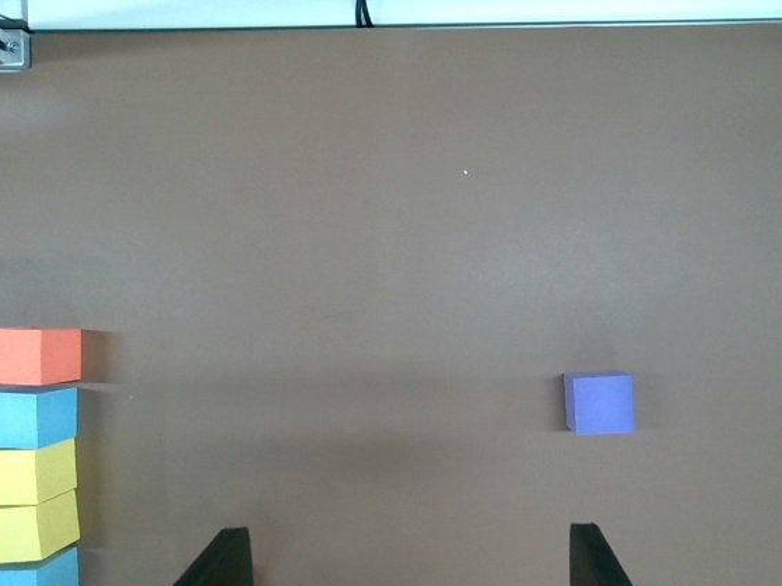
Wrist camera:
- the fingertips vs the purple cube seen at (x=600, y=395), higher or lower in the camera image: Lower.
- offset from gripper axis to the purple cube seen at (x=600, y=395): 6.8 inches right, then 1.7 inches down.
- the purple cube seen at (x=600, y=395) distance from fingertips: 16.8 inches.
